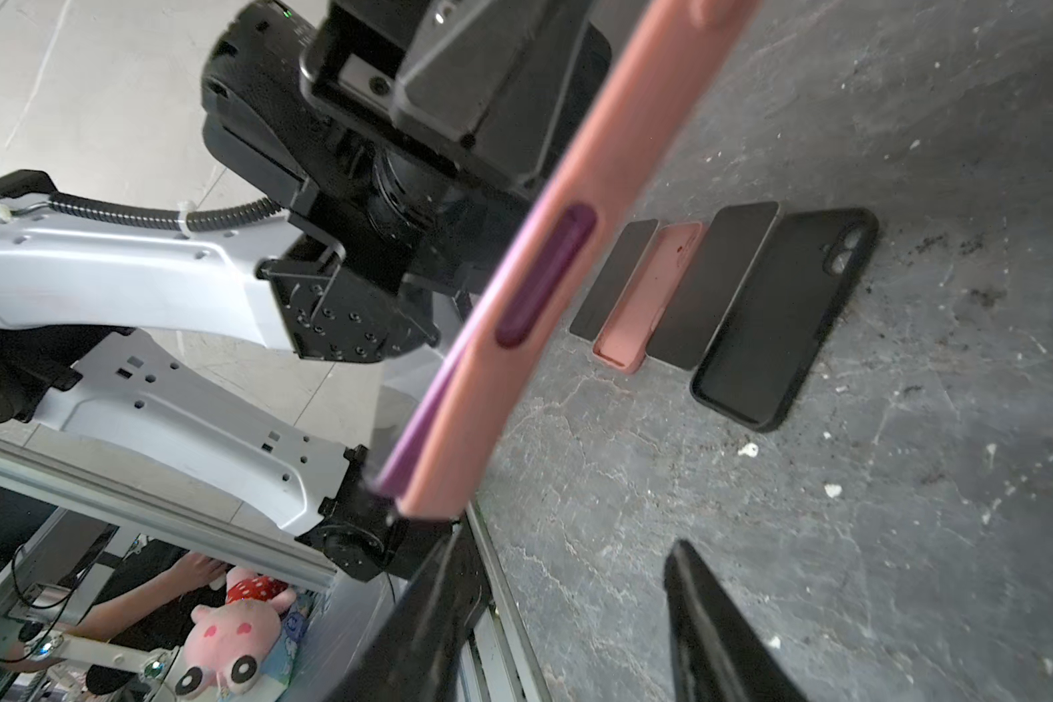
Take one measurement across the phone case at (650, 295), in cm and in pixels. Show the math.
Real size ≈ 15.6 cm
Edges: (610, 366), (692, 222)
Size in pixels = sqrt((692 - 610)^2 + (366 - 222)^2) = 166 px
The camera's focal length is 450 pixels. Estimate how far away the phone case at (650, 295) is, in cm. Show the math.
Distance = focal length * real size / size in pixels = 450 * 15.6 / 166 = 42.3 cm
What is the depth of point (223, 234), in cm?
23.5
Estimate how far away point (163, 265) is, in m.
0.232
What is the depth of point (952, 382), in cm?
20.9
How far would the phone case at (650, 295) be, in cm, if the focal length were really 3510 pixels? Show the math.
Distance = focal length * real size / size in pixels = 3510 * 15.6 / 166 = 329.9 cm
